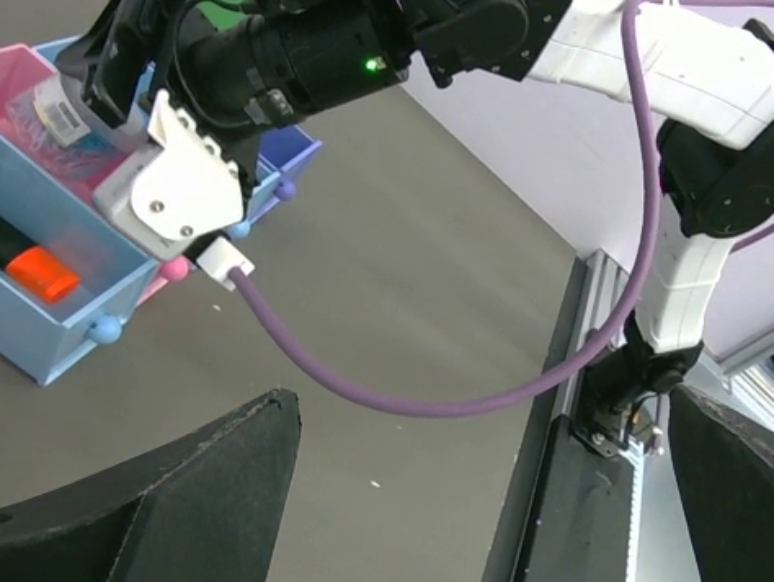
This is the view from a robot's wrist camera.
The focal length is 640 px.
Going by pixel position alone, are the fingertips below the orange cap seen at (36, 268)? Yes.
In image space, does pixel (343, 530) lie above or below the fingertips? Below.
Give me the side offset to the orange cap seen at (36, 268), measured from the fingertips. Left: 28.2 centimeters.
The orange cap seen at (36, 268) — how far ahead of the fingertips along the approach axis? Around 19.9 centimeters.
